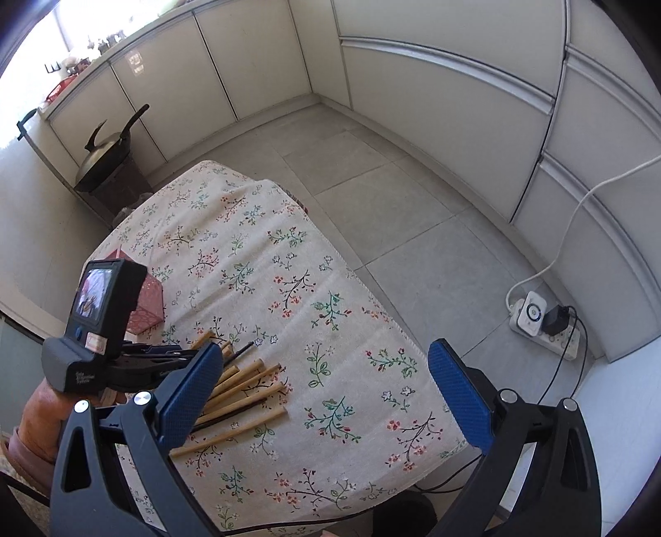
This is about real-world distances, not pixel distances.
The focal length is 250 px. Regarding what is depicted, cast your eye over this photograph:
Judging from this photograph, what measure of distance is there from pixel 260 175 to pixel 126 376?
87.5cm

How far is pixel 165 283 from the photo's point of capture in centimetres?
33.8

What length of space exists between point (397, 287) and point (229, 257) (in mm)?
376

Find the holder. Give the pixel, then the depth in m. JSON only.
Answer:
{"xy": [149, 306], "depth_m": 0.284}

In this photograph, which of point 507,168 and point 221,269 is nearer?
point 221,269

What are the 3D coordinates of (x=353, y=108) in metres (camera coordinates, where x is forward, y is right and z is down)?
(0.860, 0.111, -0.656)

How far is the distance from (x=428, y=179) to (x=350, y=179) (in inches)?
9.87

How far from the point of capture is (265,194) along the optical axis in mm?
393

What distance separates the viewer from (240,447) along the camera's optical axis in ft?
0.674

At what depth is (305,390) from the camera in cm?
22.9

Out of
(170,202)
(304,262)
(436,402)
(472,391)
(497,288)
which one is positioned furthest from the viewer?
(497,288)

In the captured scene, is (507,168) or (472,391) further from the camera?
(507,168)

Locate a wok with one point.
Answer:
(108,153)

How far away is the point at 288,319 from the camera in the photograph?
10.67 inches

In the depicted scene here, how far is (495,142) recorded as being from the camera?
39.5cm

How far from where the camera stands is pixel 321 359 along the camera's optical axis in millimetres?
243

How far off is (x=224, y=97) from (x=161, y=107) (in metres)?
0.304

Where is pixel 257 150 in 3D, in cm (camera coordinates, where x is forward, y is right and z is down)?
(100.0, -29.8, -53.9)

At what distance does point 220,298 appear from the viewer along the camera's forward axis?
0.303 meters
